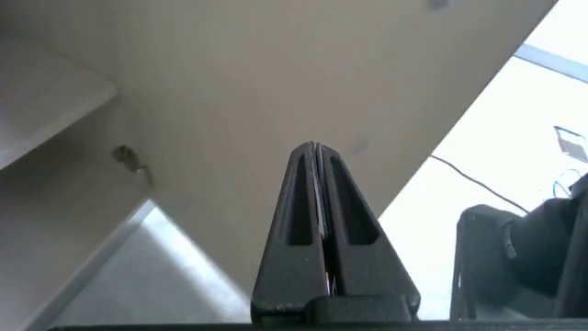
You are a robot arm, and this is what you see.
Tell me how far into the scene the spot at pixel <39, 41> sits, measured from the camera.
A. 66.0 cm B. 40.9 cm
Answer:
B
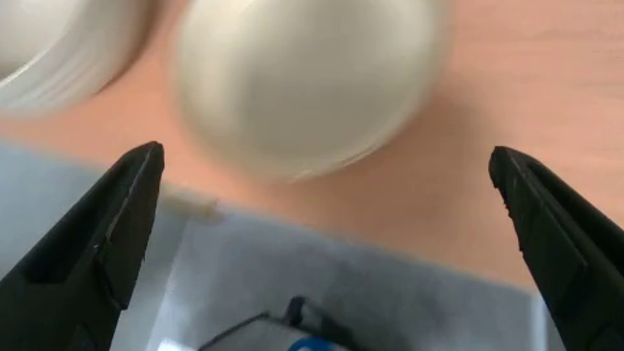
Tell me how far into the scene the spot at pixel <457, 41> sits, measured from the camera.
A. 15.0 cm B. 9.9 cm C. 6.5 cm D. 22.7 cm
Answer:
D
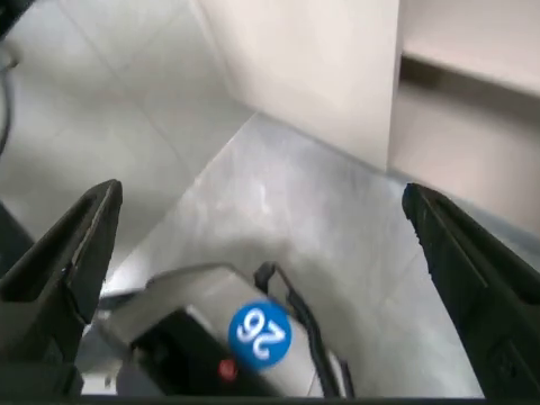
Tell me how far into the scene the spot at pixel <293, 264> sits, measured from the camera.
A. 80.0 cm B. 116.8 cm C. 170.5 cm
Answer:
A
